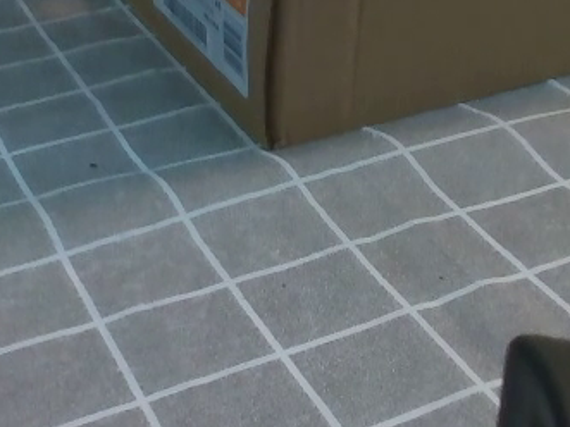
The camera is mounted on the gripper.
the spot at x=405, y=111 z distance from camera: 45.4 cm.
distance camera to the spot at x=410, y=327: 34.8 cm.
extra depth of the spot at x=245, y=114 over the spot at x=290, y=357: 10.4 cm.
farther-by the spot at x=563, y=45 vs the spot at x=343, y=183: 6.4 cm.
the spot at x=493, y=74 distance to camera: 46.7 cm.
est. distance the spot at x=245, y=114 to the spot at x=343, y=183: 5.6 cm.
